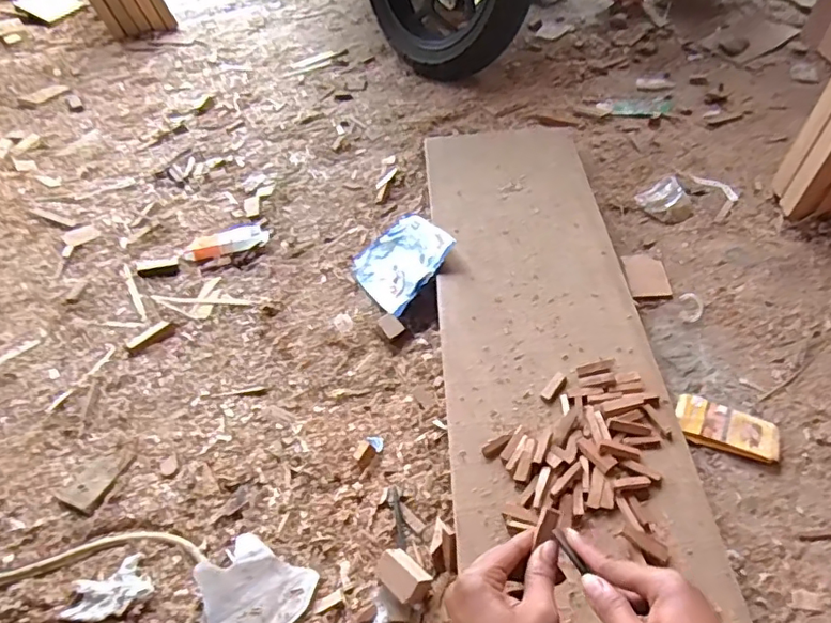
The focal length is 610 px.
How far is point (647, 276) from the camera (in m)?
0.965
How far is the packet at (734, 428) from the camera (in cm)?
75.9
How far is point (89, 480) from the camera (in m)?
0.783
